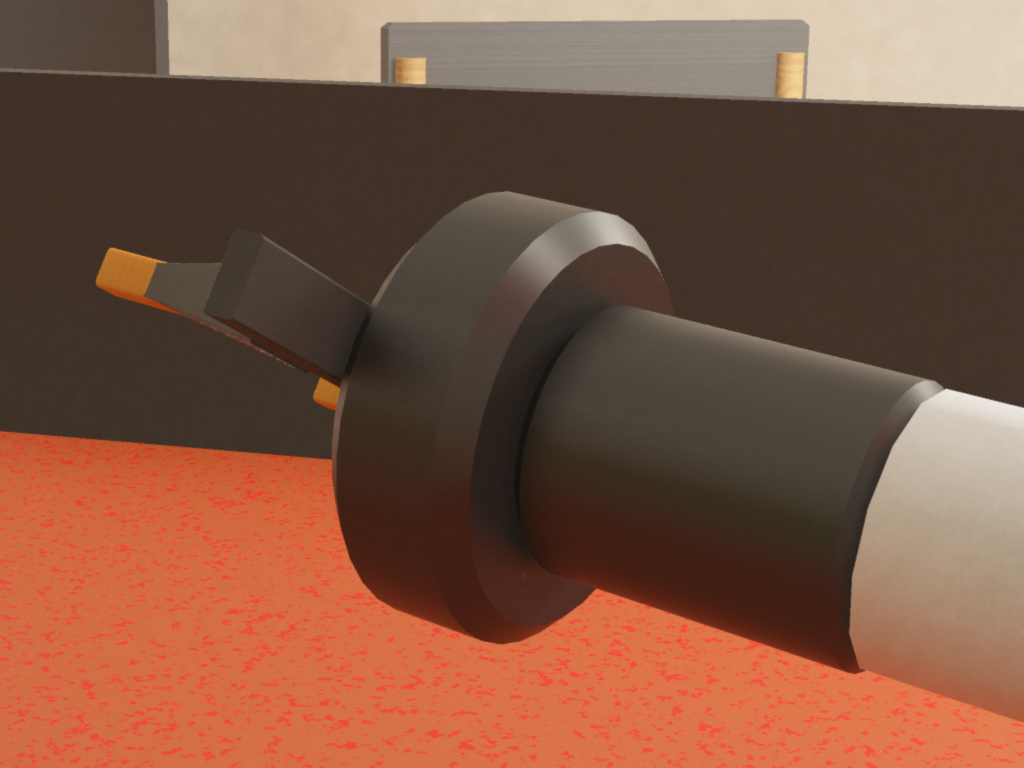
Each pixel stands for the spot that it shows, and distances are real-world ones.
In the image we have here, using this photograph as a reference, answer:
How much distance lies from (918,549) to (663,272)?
2.489 feet

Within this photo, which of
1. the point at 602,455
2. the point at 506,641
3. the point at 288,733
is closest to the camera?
the point at 602,455

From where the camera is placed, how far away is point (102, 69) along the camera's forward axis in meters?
3.313

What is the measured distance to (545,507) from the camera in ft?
1.026

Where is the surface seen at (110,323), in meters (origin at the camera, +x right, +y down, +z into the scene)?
(-0.233, -0.035, 1.121)

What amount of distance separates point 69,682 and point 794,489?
0.465m

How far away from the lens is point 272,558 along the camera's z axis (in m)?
0.833

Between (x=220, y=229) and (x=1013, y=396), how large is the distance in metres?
0.444

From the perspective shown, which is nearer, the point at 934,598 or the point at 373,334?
the point at 934,598

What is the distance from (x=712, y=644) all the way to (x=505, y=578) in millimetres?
432

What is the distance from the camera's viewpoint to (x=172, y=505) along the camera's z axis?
90.5 centimetres

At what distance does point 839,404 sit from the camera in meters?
0.294

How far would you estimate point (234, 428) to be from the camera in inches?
43.96

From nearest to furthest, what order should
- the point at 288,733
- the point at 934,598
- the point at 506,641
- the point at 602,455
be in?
the point at 934,598 < the point at 602,455 < the point at 506,641 < the point at 288,733

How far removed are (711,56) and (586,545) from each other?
1537mm

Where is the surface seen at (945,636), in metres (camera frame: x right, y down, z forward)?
(0.063, 0.037, 0.280)

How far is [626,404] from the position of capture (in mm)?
306

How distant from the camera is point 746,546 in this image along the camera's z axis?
0.293 meters

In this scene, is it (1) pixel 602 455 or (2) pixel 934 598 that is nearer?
(2) pixel 934 598

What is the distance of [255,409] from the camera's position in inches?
43.72

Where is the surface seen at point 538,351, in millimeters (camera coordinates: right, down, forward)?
(4, -5, 315)

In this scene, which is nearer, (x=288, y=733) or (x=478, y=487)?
(x=478, y=487)
